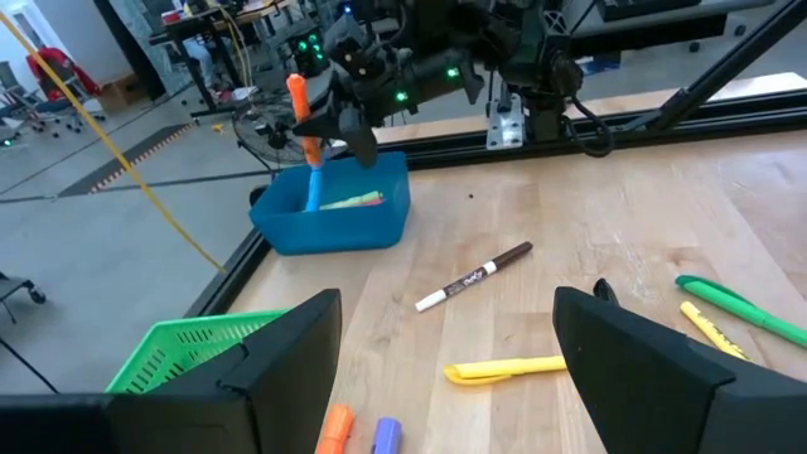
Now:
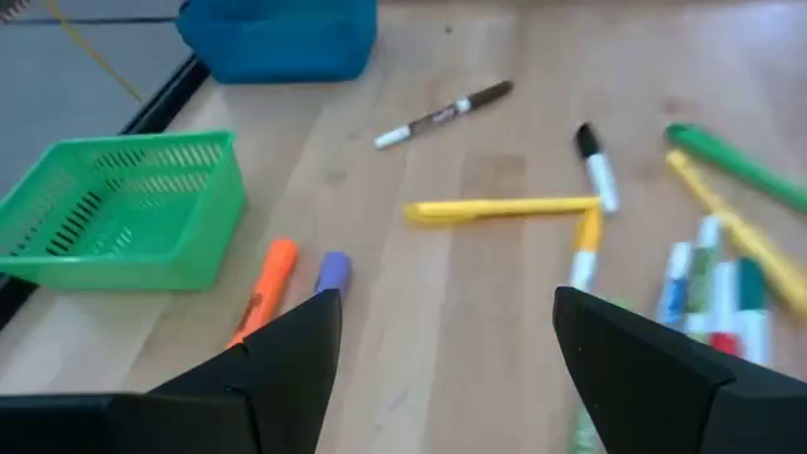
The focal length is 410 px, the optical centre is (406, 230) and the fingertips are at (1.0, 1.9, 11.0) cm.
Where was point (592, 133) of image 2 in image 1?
[607, 287]
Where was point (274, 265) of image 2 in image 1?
[332, 431]
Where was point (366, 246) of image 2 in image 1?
[413, 410]
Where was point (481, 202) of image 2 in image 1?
[514, 361]
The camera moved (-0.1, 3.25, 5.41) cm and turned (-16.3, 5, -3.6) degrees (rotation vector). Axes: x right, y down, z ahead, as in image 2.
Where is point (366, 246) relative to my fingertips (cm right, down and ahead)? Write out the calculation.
Match in image 1: (413, 410)
Lens distortion: small
Corrected for the turn = (413, 410) rotated by (16.3, -5, 3.6) degrees = (371, 283)
Disparity in y = 283 - 246 = 37 px
Pixels from centre = 283 - 230 = 53 px
Depth = (focal length · move down - pixels from centre · move ahead) / disparity = (410 · 3.25 - 53 · 5.41) / 37 = (1332.5 - 286.73) / 37 = 1045.77 / 37 = 28.3 cm
Right of the camera = (x - centre x) · depth / focal length = (366 - 406) · 28.3 / 410 = -2.8 cm
Down from the camera = (y - centre y) · depth / focal length = (246 - 230) · 28.3 / 410 = 1.1 cm
Offset = (right, down, depth) - fingertips = (-2.8, 1.1, 28.3) - (1.0, 1.9, 11.0) = (-3.8, -0.8, 17.3) cm
Would closing now pinch that exact spot? no
